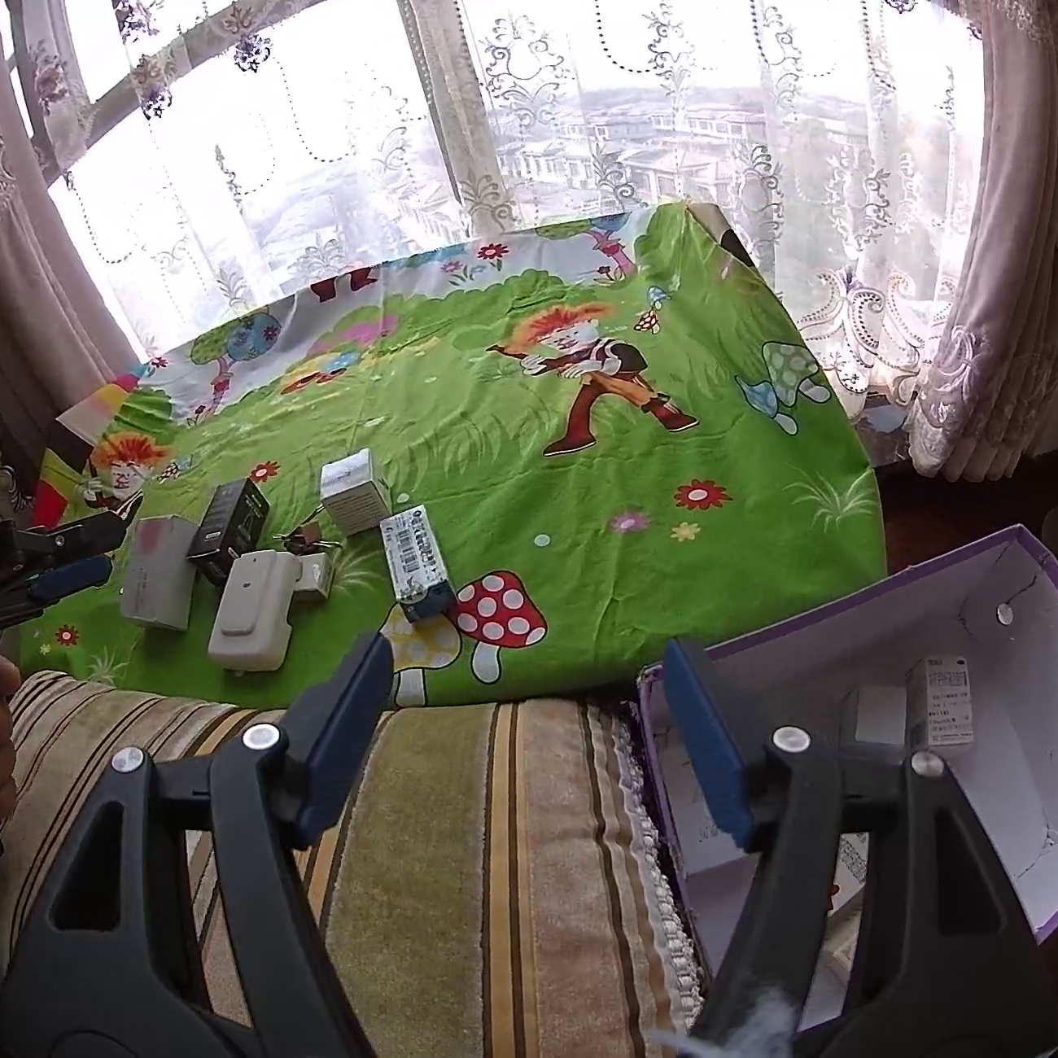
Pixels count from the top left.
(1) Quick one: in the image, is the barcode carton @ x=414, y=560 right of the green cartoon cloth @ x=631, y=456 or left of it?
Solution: left
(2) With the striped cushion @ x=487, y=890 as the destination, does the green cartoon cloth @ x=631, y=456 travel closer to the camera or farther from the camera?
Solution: closer
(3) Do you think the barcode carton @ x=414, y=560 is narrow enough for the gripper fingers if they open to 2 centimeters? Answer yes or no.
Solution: no
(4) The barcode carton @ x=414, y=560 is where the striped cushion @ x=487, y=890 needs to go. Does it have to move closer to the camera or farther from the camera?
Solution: farther
